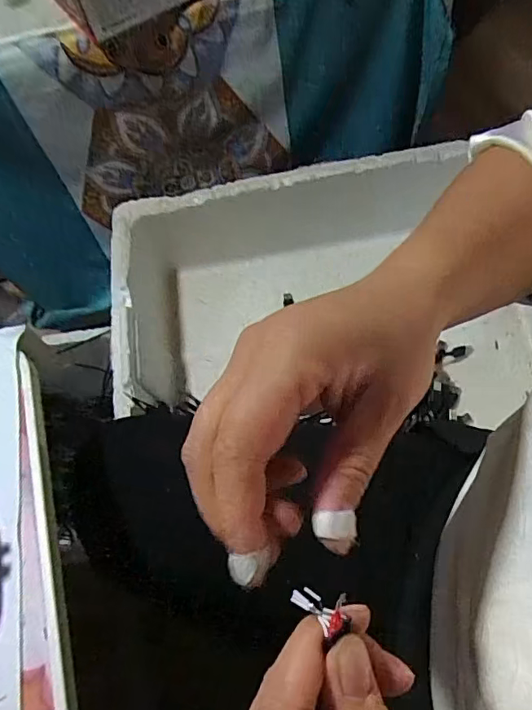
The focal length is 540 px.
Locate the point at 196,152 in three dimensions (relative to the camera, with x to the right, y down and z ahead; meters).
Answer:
(-0.090, -0.273, 0.789)

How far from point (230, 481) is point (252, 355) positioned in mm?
45

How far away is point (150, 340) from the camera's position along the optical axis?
0.82 meters

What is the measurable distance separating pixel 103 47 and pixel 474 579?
655mm

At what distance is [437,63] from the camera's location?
2.642 ft

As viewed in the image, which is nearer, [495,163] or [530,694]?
[530,694]

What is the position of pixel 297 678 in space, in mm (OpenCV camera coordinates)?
(10, 99, 154)

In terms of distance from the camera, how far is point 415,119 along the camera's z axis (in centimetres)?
91.7

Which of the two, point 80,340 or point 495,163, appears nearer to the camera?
point 495,163

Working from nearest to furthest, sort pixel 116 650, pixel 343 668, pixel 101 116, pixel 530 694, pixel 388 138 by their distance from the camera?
pixel 343 668
pixel 530 694
pixel 116 650
pixel 101 116
pixel 388 138

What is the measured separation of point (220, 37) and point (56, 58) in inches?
7.24

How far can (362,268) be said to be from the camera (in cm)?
85.6

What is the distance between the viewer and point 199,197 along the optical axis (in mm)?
759

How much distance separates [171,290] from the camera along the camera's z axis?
84.8 centimetres

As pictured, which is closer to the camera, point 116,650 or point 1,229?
point 116,650

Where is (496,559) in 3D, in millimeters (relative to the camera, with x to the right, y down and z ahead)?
(106, 94, 229)

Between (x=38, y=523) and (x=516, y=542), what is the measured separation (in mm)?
294

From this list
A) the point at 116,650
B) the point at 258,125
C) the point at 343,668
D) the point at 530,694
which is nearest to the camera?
the point at 343,668

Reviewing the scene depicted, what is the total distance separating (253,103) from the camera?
0.76m

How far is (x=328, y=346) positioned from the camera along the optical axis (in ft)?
0.61

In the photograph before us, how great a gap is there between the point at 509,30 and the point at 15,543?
1192mm

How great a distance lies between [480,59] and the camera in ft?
3.65

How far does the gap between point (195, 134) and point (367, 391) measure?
657mm
